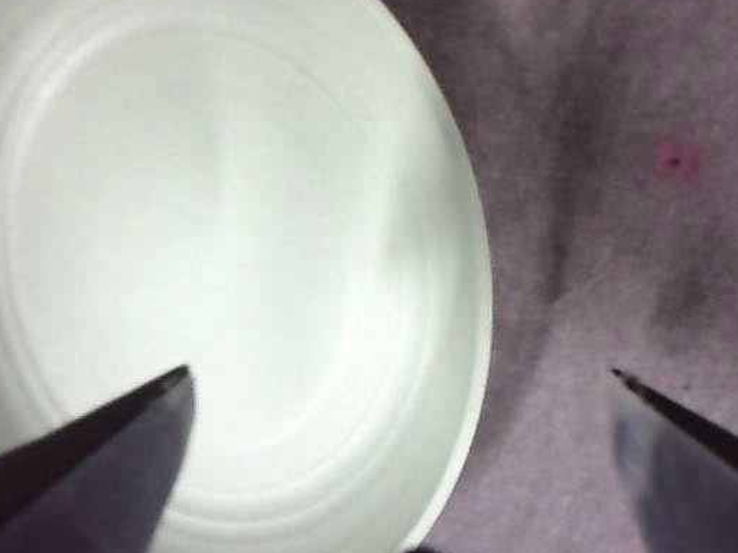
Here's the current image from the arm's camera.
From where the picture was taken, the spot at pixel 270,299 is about 0.194 meters away.
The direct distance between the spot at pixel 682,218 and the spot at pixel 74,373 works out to 0.198 meters.
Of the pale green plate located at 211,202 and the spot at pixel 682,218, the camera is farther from the pale green plate located at 211,202.
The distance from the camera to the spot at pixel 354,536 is 0.194 meters.
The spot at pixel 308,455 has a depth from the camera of 0.197 meters.
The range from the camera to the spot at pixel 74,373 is 0.232 meters.
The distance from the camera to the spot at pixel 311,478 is 0.198 meters.
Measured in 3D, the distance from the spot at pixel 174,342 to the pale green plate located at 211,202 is 0.048 meters.
